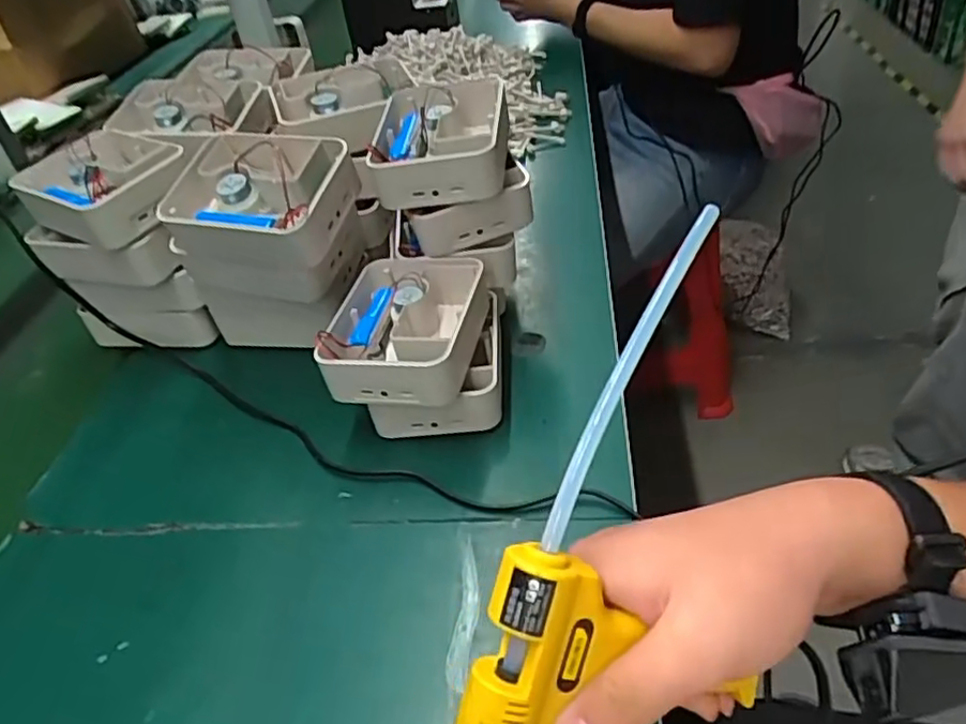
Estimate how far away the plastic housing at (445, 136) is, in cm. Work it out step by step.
Endpoints: (366, 157), (507, 157)
Physical size ≈ 11.3 cm
Apparent size = 507 - 366 = 141 px
Focal length ≈ 700 px
Distance from the camera = focal length × physical size / apparent size = 700 × 11.3 / 141 = 56.1 cm
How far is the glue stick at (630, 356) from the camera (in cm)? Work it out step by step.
Endpoints: (709, 204), (542, 549)
Physical size ≈ 16.0 cm
Apparent size = √((709 - 542)² + (549 - 204)²) = 383 px
Distance from the camera = focal length × physical size / apparent size = 700 × 16.0 / 383 = 29.2 cm
